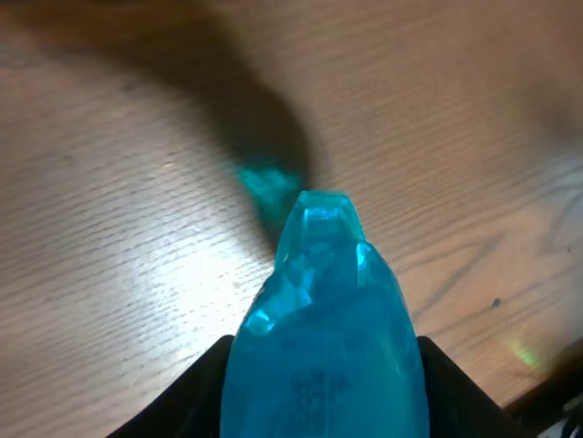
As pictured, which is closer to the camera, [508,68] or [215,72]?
[215,72]

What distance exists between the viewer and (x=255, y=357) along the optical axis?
0.078 m

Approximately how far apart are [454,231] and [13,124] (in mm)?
236

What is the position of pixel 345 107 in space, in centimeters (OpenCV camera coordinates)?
(2.7, -5.6, 19.6)

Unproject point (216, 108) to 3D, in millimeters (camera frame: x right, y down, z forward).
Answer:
(-33, -49, 177)

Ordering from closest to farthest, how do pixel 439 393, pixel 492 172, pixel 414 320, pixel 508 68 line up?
pixel 439 393 → pixel 508 68 → pixel 492 172 → pixel 414 320

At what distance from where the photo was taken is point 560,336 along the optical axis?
34.2 cm

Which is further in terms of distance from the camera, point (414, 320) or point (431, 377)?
point (414, 320)

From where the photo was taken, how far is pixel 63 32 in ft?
0.492

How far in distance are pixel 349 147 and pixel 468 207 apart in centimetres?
9.9

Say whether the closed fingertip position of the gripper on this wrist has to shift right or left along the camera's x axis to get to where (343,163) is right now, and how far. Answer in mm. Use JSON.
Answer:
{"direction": "right", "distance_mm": 22}

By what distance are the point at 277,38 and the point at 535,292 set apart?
279mm

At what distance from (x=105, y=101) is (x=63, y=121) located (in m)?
0.017

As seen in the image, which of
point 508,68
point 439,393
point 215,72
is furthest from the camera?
point 508,68

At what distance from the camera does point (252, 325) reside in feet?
0.273

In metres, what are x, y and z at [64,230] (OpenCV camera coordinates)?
(-0.096, 0.005, 0.175)

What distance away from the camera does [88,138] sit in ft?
0.540

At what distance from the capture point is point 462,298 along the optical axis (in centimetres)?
27.7

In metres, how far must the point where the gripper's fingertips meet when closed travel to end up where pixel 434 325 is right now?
0.211

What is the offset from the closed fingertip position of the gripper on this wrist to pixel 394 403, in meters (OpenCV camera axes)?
(0.014, 0.001, -0.022)

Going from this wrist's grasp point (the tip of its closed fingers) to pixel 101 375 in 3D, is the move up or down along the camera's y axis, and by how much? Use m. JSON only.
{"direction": "down", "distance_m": 0.045}

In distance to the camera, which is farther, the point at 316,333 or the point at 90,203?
the point at 90,203

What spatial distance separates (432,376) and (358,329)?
1.6cm

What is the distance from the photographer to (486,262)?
272 mm

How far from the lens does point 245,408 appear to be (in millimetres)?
74

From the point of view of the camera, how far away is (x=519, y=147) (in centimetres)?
24.4
